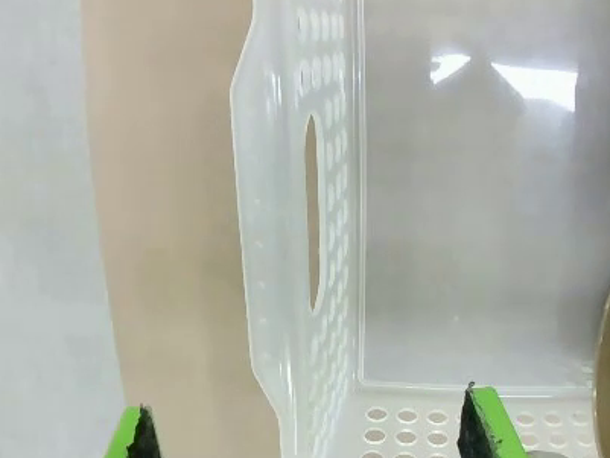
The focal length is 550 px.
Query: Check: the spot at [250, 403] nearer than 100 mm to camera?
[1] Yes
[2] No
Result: [2]
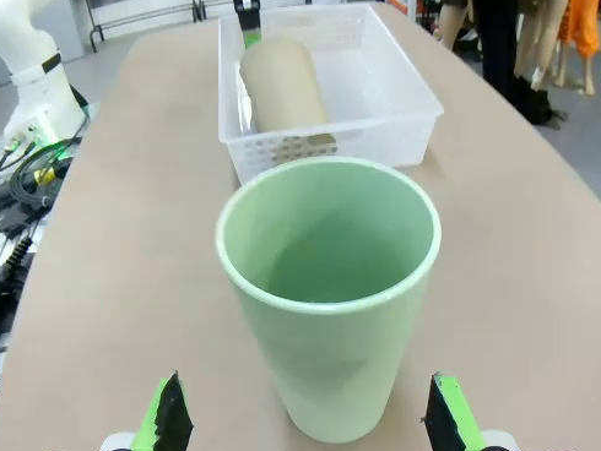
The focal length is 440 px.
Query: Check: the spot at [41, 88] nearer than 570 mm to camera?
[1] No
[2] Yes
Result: [1]
